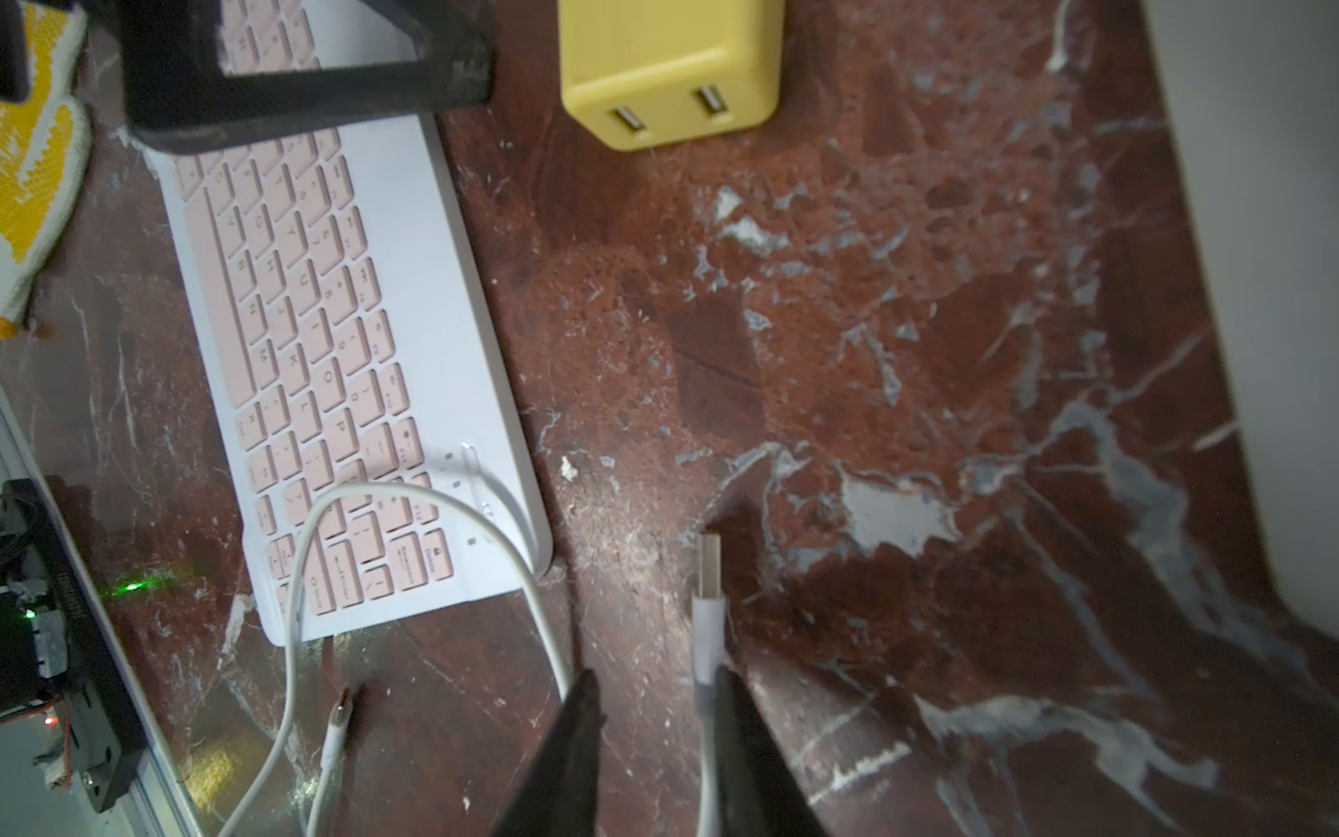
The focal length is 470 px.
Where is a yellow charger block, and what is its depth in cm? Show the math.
Position in the image: (671, 68)
Edges: (561, 75), (779, 75)
Apparent span = 779 − 561 = 218 px
Physical span ≈ 4.2 cm
Depth = focal length × physical span ÷ apparent span = 470 × 4.2 ÷ 218 = 9.1 cm
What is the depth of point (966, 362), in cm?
8.8
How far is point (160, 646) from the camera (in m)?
0.248
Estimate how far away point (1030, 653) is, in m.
0.086
